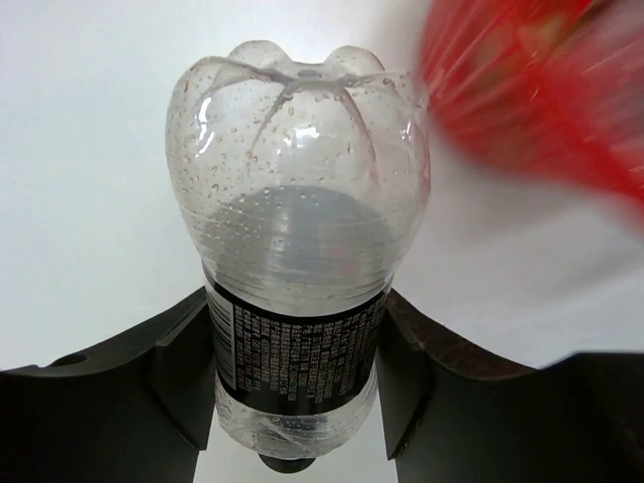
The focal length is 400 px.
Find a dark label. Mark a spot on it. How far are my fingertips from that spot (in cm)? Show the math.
Where the fingertips would meet: at (300, 289), depth ≈ 14.9 cm
Dark label: at (283, 364), depth ≈ 10.2 cm
Ahead = object depth - fingertip depth = 10.2 - 14.9 = -4.7 cm
Right of the fingertips ≈ -0.3 cm
Down from the fingertips ≈ 1.4 cm
Total distance = √(ahead² + right² + down²) = √((-4.7)² + (-0.3)² + 1.4²) = 4.9 cm
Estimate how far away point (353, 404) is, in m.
0.119
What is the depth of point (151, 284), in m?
0.335
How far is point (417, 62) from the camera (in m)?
0.303
